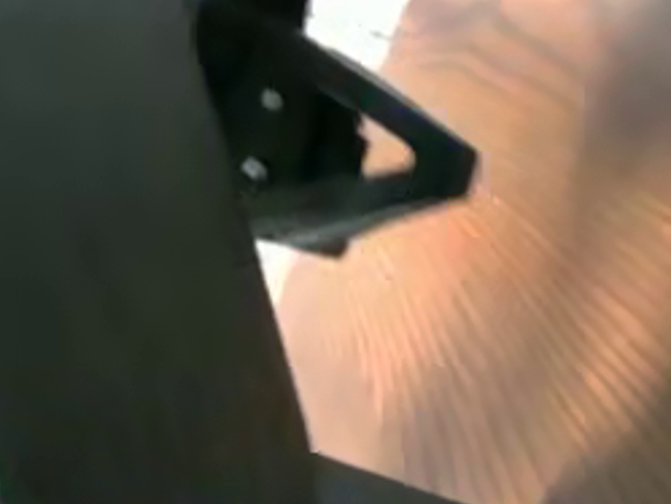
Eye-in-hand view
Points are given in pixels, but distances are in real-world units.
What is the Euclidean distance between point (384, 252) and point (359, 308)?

roughly 0.044 metres

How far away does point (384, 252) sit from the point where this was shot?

roughly 0.613 metres

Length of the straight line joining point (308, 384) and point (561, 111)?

roughly 0.346 metres

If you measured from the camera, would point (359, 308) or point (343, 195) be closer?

point (343, 195)

